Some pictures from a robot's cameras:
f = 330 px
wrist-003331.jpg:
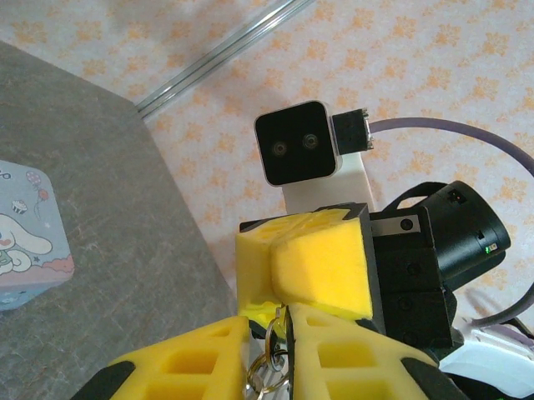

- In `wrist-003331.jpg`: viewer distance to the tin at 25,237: 0.297 m.
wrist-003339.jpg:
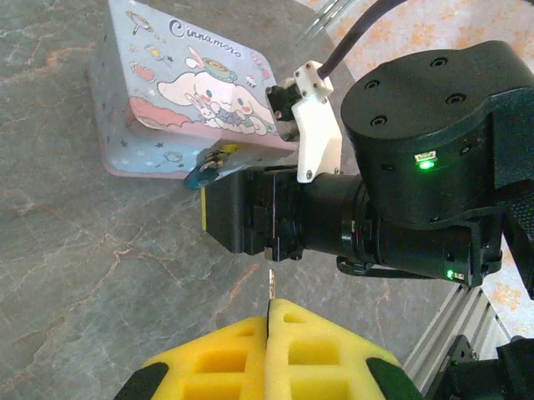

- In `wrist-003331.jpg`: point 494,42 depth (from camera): 0.703 m.
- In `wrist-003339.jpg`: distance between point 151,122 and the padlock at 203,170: 0.083 m.
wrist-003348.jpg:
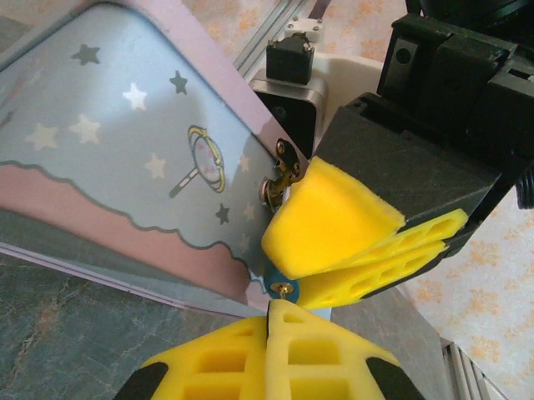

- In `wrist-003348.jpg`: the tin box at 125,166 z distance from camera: 0.074 m.
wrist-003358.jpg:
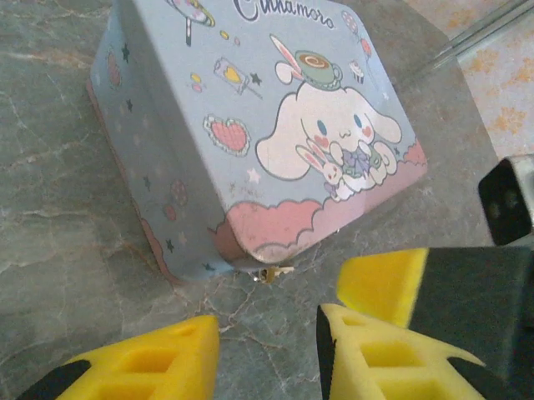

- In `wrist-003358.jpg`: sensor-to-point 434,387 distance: 0.055 m.
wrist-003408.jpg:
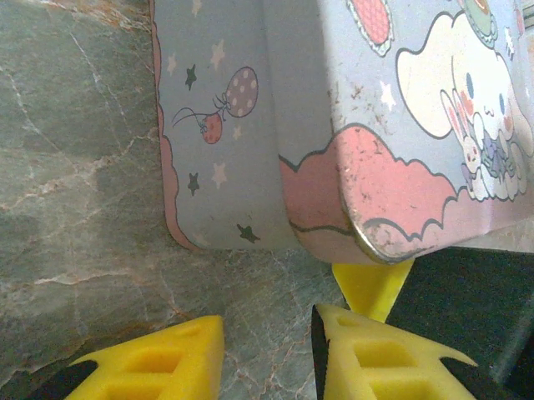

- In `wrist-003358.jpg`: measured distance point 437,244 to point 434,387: 0.342 m.
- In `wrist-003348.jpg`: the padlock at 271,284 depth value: 0.105 m.
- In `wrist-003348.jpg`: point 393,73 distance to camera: 0.132 m.
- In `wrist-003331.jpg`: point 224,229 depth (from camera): 0.840 m.
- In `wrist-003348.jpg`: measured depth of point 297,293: 0.108 m.
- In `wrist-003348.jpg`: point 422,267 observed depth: 0.132 m.
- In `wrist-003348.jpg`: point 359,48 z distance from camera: 0.656 m.
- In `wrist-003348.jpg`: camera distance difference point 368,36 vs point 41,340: 0.476 m.
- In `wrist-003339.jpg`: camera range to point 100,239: 0.242 m.
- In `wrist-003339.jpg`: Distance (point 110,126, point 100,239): 0.086 m.
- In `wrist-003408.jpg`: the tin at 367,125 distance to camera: 0.061 m.
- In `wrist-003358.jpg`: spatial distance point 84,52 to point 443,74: 0.604 m.
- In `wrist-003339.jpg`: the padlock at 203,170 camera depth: 0.300 m.
